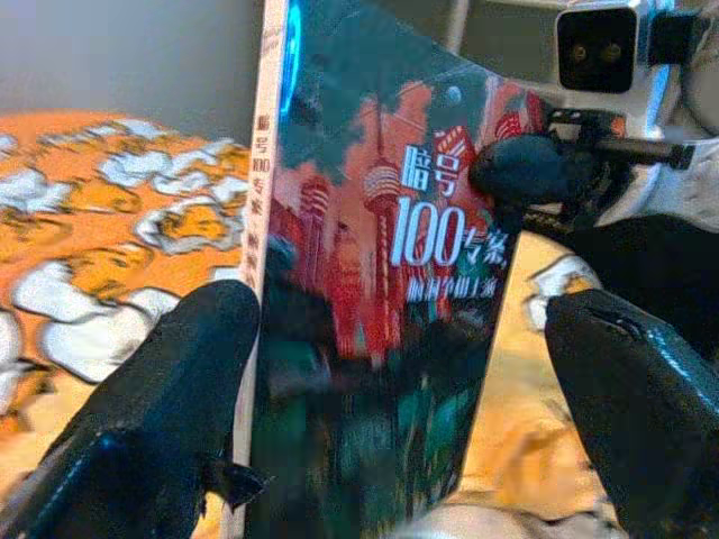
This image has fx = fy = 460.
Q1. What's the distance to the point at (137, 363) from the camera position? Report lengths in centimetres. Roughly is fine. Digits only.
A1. 7

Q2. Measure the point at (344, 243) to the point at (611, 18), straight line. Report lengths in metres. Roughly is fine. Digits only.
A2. 0.17

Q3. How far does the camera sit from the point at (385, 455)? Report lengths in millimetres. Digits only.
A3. 193

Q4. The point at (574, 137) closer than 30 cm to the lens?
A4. Yes

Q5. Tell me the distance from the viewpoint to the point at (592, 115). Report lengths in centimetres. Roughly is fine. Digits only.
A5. 21

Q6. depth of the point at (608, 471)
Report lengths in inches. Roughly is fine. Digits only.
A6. 3

